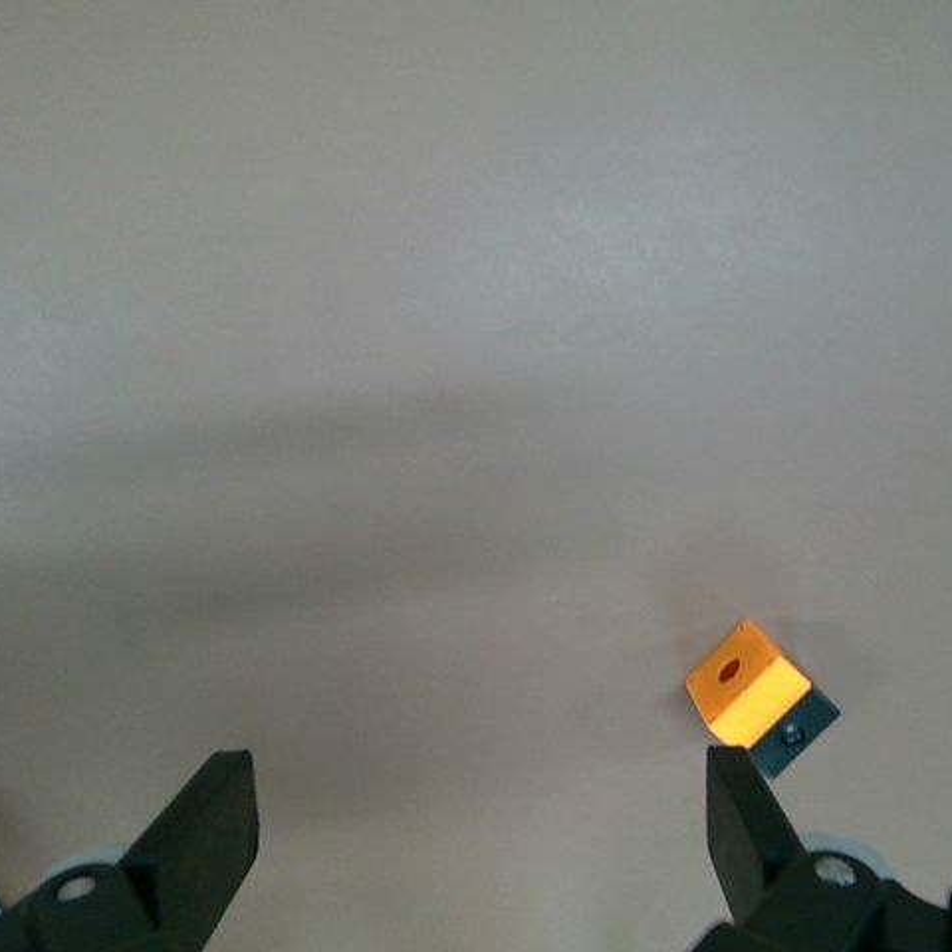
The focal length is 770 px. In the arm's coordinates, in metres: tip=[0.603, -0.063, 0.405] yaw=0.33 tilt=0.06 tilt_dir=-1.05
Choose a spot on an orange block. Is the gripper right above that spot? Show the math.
Orange block: pixel (746, 685)
Going straight down, the gripper lands at: (505, 461)
Offset right in the image ≈ 0.167 m
Offset up in the image ≈ -0.149 m
Image right, in the arm's axes = (cos(yaw), sin(yaw)) = (cos(0.33), sin(0.33)) = (0.946, 0.324)
Image up, in the arm's axes = (-sin(yaw), cos(yaw)) = (-0.324, 0.946)
Move = offset right × image right + offset up × image up = 0.167 × (0.946, 0.324) + (-0.149) × (-0.324, 0.946) = (0.206, -0.087) m
New position = tip + move = (0.603, -0.063) + (0.206, -0.087) = (0.809, -0.150) m
Length of the move = √(0.206² + (-0.087)²) = 0.224 m
Lined up (within 0.02 m)? 0.224 ≥ 0.02, so no
